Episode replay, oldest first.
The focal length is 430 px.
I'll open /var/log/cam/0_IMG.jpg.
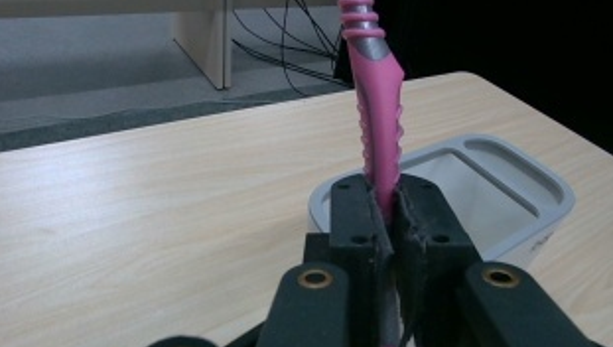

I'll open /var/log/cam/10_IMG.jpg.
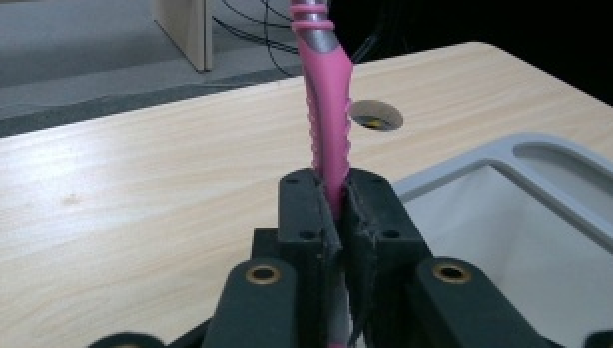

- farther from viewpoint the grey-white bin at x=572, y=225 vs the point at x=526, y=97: point at x=526, y=97
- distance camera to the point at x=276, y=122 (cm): 36.5
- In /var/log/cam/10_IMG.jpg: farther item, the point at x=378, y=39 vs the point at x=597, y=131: point at x=378, y=39
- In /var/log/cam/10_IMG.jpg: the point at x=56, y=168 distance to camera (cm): 28.7
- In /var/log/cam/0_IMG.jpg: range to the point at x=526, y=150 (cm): 49.5
